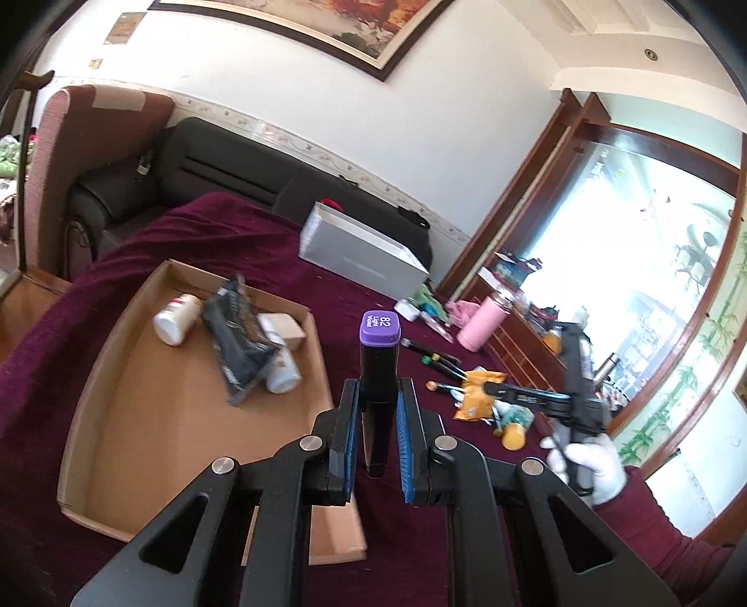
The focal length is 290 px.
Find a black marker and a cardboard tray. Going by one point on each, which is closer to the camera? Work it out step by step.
Black marker: at (379, 374), depth ≈ 10.3 cm
Cardboard tray: at (154, 420), depth ≈ 16.5 cm
Depths: 10.3 < 16.5
Closer to the camera: black marker
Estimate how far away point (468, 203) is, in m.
1.903
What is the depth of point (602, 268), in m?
1.113
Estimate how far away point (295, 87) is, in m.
1.229
